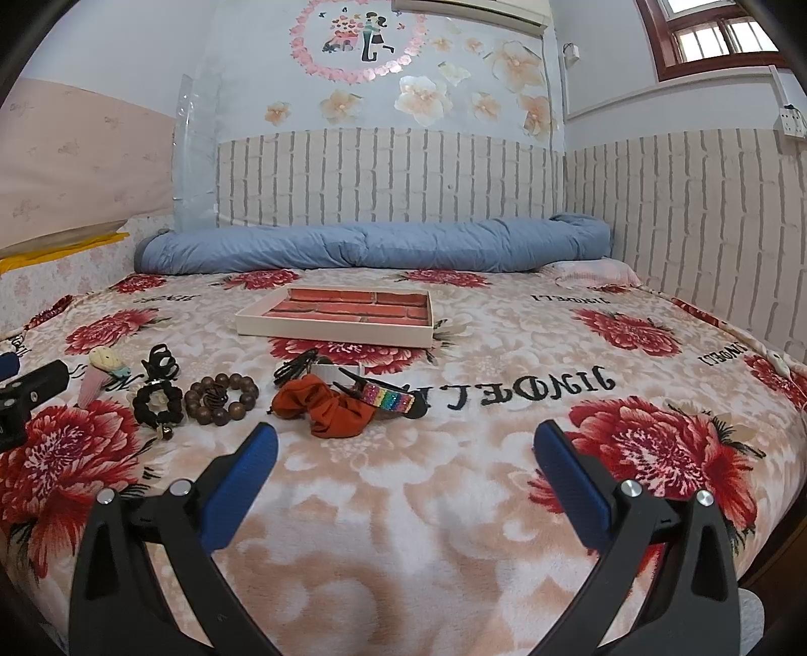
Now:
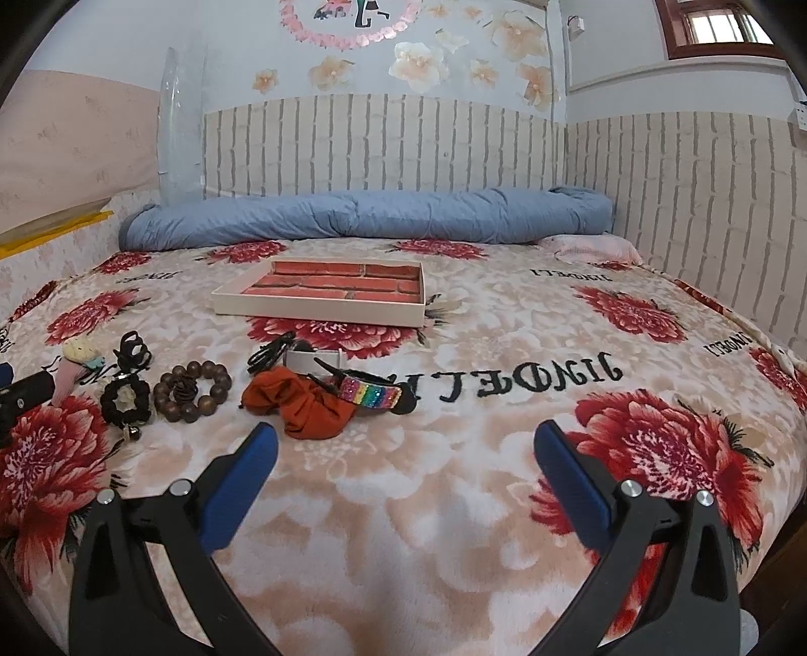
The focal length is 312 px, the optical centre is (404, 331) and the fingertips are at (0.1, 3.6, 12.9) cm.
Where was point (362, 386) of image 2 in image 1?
[381, 391]
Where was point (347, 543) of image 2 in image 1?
[371, 518]
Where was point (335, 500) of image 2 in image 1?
[359, 485]
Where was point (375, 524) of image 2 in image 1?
[394, 504]
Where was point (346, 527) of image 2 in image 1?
[369, 506]
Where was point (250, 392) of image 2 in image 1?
[282, 397]
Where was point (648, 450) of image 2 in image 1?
[637, 445]
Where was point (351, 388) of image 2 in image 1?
[372, 392]
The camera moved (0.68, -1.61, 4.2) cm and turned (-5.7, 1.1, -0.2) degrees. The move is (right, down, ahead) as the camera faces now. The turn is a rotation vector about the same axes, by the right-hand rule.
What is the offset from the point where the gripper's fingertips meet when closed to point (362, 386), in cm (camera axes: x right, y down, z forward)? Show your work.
Match in image 1: (381, 391)
Lens distortion: small
Without the rotation = (381, 391) rotated by (5.7, -1.1, 0.2) degrees = (375, 359)
Disparity in y = 359 − 386 = -27 px
Pixels from centre = 359 − 331 = 28 px
Depth = (focal length × move down − pixels from centre × move ahead) / disparity = (312 × (-1.61) − 28 × 4.2) / (-27) = (-502.32 − 117.6) / (-27) = -619.92 / (-27) = 23.0 cm
Right of the camera = (x − centre x) × depth / focal length = (362 − 404) × 23.0 / 312 = -3.1 cm
Down from the camera = (y − centre y) × depth / focal length = (386 − 331) × 23.0 / 312 = 4.1 cm
Offset = (right, down, depth) − fingertips = (-3.1, 4.1, 23.0) − (0.1, 3.6, 12.9) = (-3.2, 0.5, 10.1) cm
Between the fingers? no
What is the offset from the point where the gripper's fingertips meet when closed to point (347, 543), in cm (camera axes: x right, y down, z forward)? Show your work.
Match in image 1: (371, 518)
Lens distortion: too large to triangulate
Estimated depth ≈ 14.5 cm
Right of the camera ≈ -3.2 cm
Down from the camera ≈ 12.0 cm
Offset = (right, down, depth) − fingertips = (-3.2, 12.0, 14.5) − (0.1, 3.6, 12.9) = (-3.3, 8.4, 1.6) cm
Between the fingers? no
